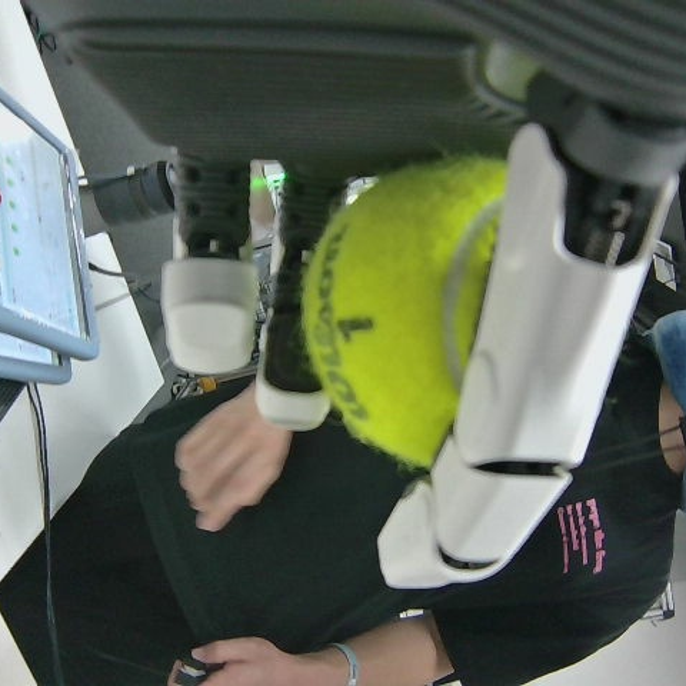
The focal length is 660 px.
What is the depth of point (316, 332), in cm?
10.8
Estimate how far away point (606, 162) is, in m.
0.066
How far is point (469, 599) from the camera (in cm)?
81.2
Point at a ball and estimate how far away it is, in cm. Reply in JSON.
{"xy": [405, 316], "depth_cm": 9.9}
